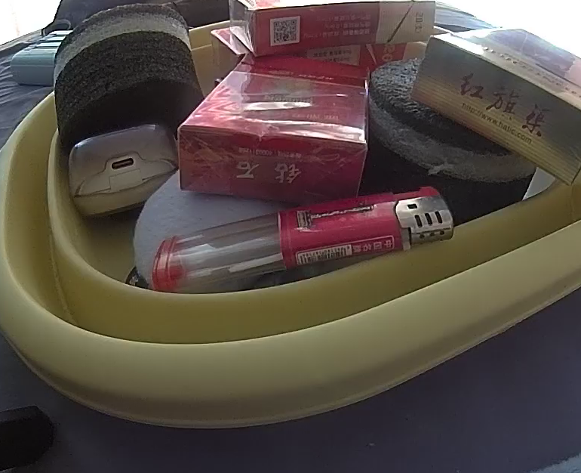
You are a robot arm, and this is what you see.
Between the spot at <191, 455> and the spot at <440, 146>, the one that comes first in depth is the spot at <191, 455>.
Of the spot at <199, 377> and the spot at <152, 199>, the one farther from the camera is the spot at <152, 199>.
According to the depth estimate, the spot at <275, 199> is 154 millimeters from the camera.
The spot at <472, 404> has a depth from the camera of 122 millimeters.
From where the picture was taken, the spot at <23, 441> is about 114 millimeters away.
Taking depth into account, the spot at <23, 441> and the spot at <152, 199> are 94 millimeters apart.
